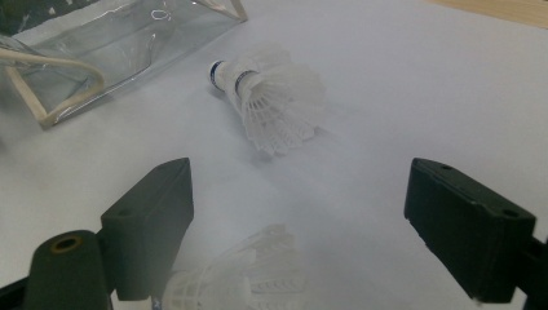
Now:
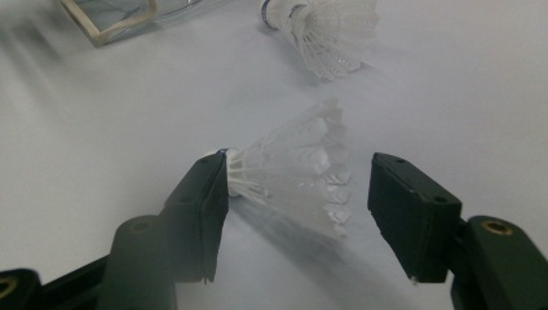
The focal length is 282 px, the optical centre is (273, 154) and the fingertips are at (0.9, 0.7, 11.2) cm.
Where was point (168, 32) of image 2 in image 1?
[119, 104]
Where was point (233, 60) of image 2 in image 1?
[184, 133]
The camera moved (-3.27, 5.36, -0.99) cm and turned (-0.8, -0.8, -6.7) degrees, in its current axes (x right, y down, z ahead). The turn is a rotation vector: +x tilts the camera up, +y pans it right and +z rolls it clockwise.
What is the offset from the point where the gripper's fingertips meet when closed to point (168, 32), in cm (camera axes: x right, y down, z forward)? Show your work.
Same point in image 1: (119, 104)
Lens distortion: small
Without the rotation = (119, 104) rotated by (0.8, 0.8, 6.7) degrees = (131, 83)
Parallax in y = 83 - 32 = 51 px
Pixels from centre = 83 - 154 = -71 px
Depth = (focal length * move down - pixels from centre * move ahead) / parallax = (282 * 5.36 - (-71) * (-0.99)) / 51 = (1511.52 - 70.29) / 51 = 1441.23 / 51 = 28.3 cm
Right of the camera = (x - centre x) * depth / focal length = (168 - 273) * 28.3 / 282 = -10.5 cm
Down from the camera = (y - centre y) * depth / focal length = (32 - 154) * 28.3 / 282 = -12.2 cm
Offset = (right, down, depth) - fingertips = (-10.5, -12.2, 28.3) - (0.9, 0.7, 11.2) = (-11.4, -12.9, 17.1) cm
Between the fingers? no
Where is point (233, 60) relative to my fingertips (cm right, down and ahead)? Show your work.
Same point in image 1: (184, 133)
Lens distortion: small
Without the rotation = (184, 133) rotated by (0.8, 0.8, 6.7) degrees = (191, 119)
Parallax in y = 119 - 60 = 59 px
Pixels from centre = 119 - 154 = -35 px
Depth = (focal length * move down - pixels from centre * move ahead) / parallax = (282 * 5.36 - (-35) * (-0.99)) / 59 = (1511.52 - 34.65) / 59 = 1476.87 / 59 = 25.0 cm
Right of the camera = (x - centre x) * depth / focal length = (233 - 273) * 25.0 / 282 = -3.5 cm
Down from the camera = (y - centre y) * depth / focal length = (60 - 154) * 25.0 / 282 = -8.3 cm
Offset = (right, down, depth) - fingertips = (-3.5, -8.3, 25.0) - (0.9, 0.7, 11.2) = (-4.4, -9.0, 13.8) cm
Between the fingers? no
